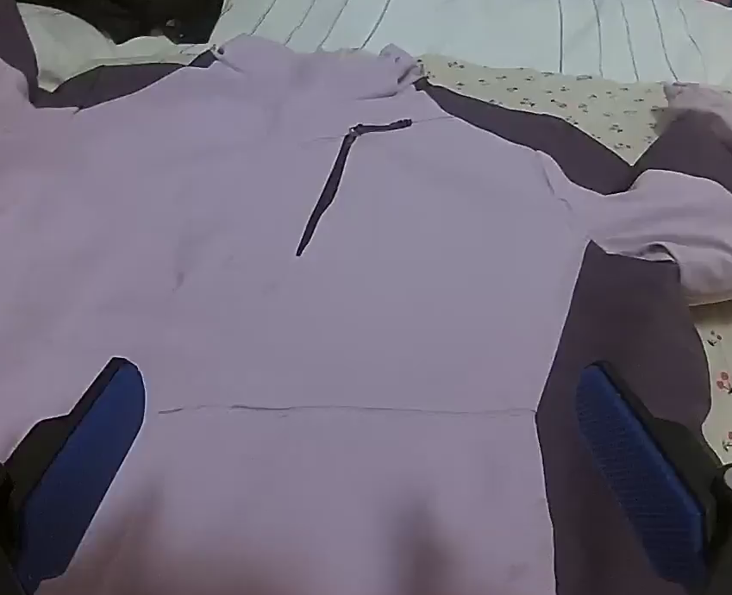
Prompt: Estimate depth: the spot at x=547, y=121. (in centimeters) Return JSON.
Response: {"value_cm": 42.4}

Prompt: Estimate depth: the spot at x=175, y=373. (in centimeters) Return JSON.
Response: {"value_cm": 25.3}

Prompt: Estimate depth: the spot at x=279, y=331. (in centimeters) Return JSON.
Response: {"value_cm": 27.2}

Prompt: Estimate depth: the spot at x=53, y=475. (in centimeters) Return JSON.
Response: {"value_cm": 7.4}

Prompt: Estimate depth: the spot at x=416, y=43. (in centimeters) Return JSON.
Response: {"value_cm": 59.2}

